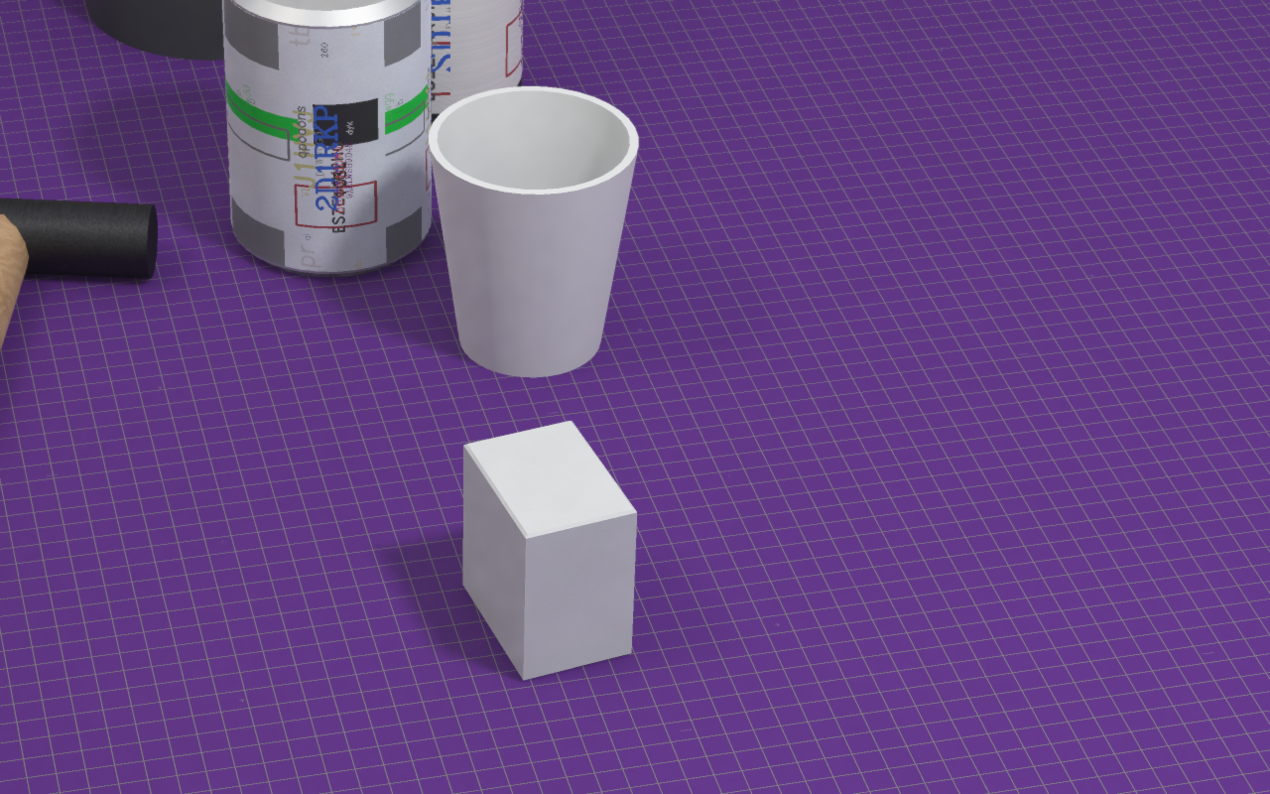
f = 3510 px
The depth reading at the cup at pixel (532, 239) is 1.19m.
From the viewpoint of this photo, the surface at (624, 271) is 1.29m away.
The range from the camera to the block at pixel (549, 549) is 1.07m.
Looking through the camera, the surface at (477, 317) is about 1.22m away.
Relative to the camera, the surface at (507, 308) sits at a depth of 1.21m.
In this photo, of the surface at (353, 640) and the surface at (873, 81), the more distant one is the surface at (873, 81).
